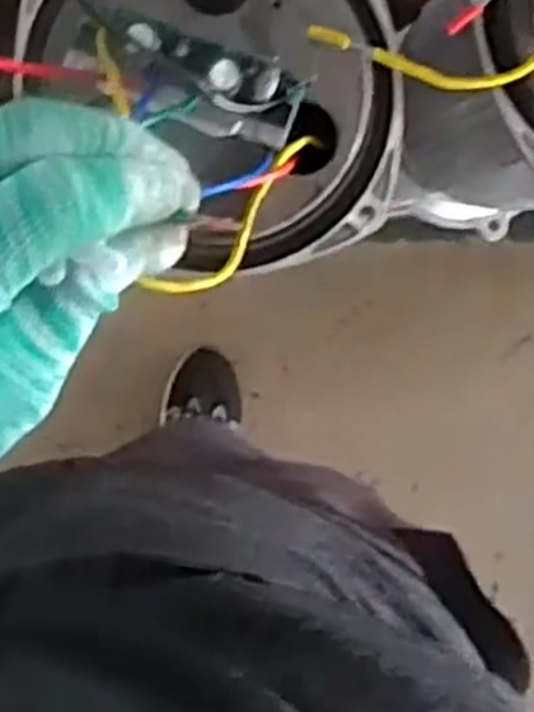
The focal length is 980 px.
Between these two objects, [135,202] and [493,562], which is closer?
[135,202]

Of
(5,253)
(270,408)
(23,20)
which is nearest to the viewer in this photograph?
(5,253)

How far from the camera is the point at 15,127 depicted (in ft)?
0.820

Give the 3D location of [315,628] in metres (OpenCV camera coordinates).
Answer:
(0.016, 0.088, 0.345)

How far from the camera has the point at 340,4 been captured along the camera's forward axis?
330mm

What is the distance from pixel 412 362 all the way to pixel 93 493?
1.016 m

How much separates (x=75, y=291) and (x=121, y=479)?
20.1 cm

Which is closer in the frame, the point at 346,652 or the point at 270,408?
the point at 346,652

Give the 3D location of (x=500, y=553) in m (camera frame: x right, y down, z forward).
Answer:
(0.334, 0.275, 1.483)

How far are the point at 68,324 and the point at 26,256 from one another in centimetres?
3.9

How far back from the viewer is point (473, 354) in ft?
4.734

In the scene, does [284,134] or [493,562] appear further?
[493,562]

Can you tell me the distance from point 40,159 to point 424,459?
1220 millimetres

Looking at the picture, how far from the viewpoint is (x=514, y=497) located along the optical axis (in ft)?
4.879

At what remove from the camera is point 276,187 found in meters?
0.335

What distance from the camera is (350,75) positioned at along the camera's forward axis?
1.099ft

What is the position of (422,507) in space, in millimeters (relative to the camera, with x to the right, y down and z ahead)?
(214, 202, 1411)

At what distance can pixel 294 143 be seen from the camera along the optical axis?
0.333 metres

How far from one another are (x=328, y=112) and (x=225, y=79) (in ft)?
0.170

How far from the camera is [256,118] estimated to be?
324 millimetres

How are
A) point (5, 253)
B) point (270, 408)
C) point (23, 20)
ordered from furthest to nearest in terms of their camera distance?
point (270, 408)
point (23, 20)
point (5, 253)

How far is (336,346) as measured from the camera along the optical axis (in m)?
1.421

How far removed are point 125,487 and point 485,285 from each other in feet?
3.438
